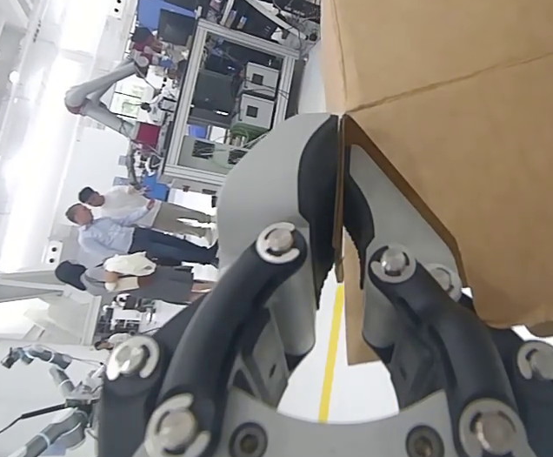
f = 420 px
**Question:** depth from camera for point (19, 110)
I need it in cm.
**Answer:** 741.9 centimetres

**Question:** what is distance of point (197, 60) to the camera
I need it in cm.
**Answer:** 306.6 centimetres

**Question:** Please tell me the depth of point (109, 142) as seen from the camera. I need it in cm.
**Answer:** 739.5 centimetres

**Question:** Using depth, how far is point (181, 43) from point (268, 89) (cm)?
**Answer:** 81.9 centimetres

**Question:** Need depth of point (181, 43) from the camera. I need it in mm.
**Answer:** 3284 millimetres

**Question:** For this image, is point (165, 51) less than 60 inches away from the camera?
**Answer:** Nope

